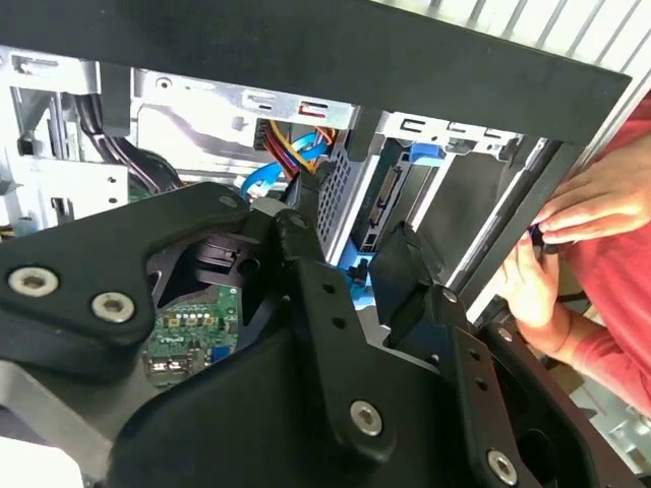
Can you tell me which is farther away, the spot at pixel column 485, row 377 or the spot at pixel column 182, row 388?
As for the spot at pixel column 485, row 377 and the spot at pixel column 182, row 388, the farther away is the spot at pixel column 485, row 377.

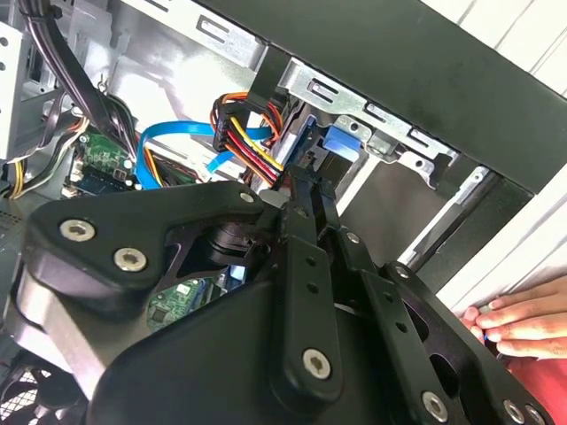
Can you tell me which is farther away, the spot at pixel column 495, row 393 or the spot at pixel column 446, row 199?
As for the spot at pixel column 495, row 393 and the spot at pixel column 446, row 199, the farther away is the spot at pixel column 446, row 199.

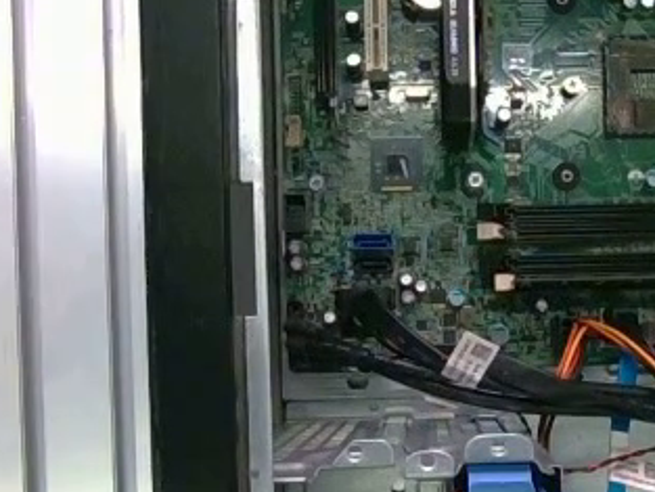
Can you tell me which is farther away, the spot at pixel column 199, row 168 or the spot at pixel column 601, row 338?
As for the spot at pixel column 199, row 168 and the spot at pixel column 601, row 338, the farther away is the spot at pixel column 601, row 338.

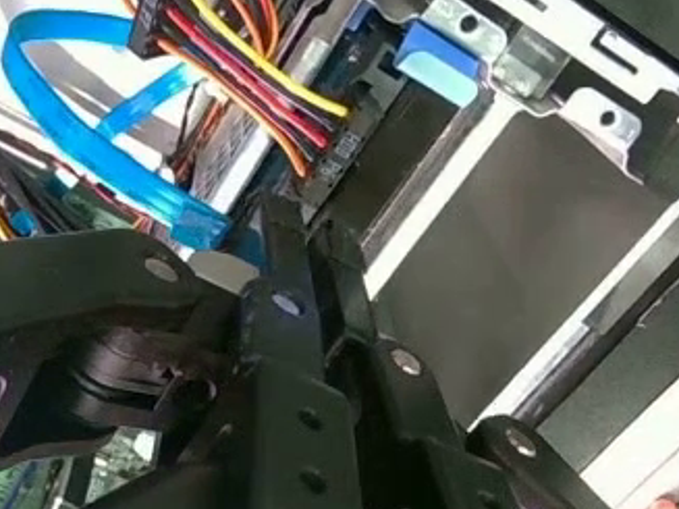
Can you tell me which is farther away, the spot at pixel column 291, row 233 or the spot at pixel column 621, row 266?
As for the spot at pixel column 291, row 233 and the spot at pixel column 621, row 266, the farther away is the spot at pixel column 621, row 266.

